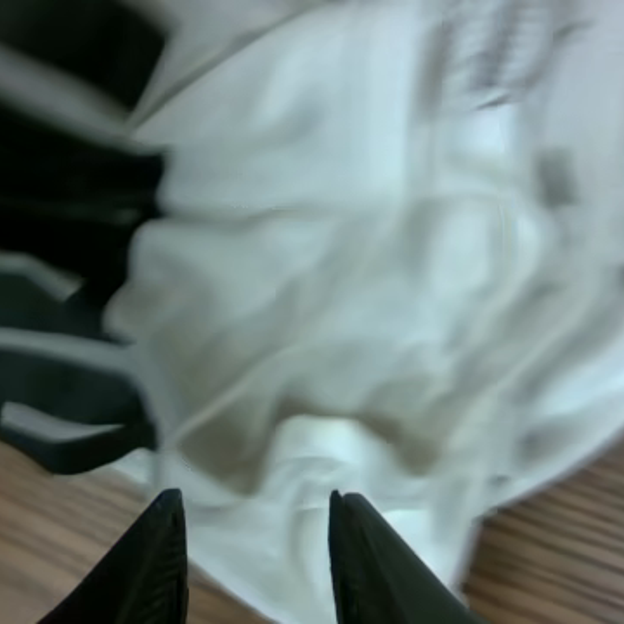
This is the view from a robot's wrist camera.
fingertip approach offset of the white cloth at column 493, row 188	79 millimeters
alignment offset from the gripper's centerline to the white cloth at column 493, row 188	Right 59 millimeters; up 39 millimeters
